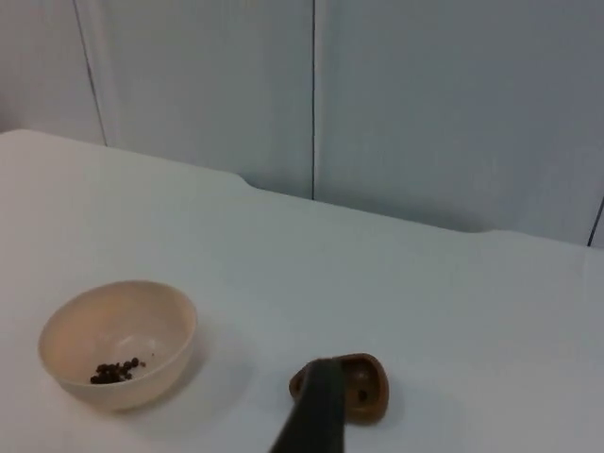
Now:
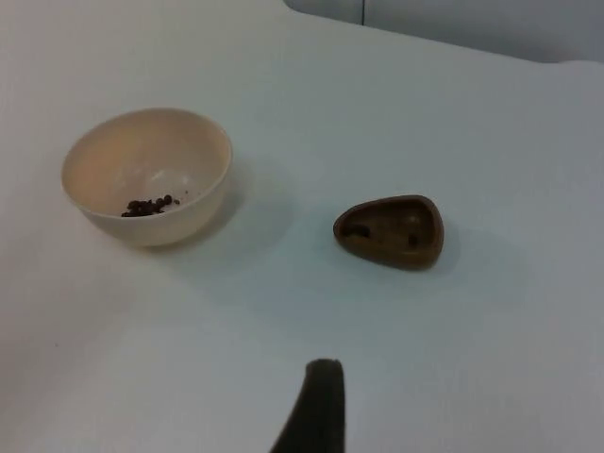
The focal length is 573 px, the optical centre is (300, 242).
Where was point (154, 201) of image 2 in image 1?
[121, 364]
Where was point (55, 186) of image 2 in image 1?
[28, 353]
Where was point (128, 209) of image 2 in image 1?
[97, 373]
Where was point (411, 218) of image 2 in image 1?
[360, 375]
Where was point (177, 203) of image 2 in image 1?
[144, 365]
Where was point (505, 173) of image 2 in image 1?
[440, 330]
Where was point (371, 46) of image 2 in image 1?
[320, 218]
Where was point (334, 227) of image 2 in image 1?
[290, 386]
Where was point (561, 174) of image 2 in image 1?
[488, 331]
